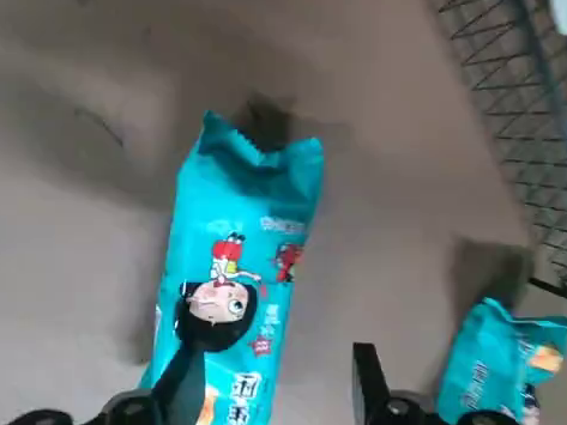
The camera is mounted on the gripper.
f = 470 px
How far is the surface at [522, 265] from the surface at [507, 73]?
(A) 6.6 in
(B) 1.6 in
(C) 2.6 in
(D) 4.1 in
(D)

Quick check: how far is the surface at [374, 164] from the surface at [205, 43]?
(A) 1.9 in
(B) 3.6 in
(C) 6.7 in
(B)

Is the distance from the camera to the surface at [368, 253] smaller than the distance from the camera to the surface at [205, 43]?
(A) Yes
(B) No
(B)

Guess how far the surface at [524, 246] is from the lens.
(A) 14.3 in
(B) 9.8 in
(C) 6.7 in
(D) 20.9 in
(B)

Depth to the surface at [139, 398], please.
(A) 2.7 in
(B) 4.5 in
(B)

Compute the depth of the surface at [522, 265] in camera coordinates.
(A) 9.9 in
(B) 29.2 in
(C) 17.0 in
(A)

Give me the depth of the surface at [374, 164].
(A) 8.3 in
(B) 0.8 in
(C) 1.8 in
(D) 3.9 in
(A)

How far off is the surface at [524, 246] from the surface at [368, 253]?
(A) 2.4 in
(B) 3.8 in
(B)

